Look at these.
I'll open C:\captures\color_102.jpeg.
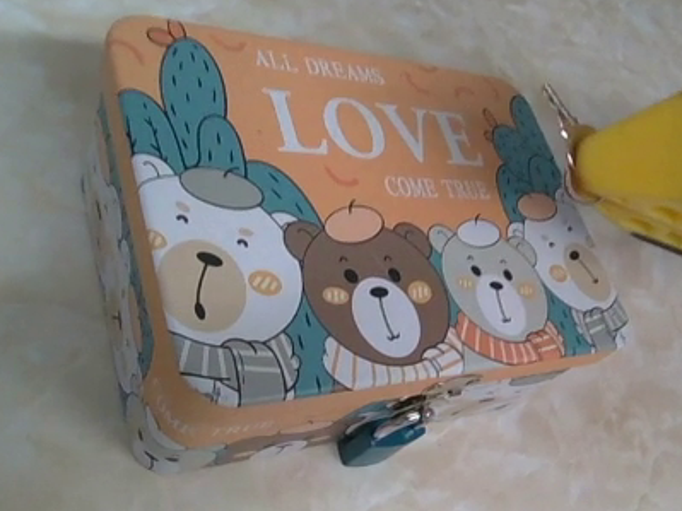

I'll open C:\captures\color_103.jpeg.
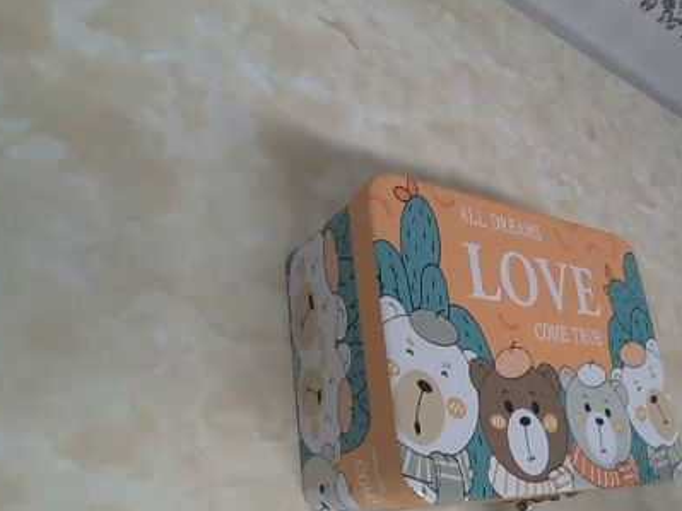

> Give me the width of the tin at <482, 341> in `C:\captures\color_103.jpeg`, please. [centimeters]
12.7
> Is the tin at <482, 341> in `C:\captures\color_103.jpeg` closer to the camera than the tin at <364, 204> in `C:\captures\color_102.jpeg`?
No.
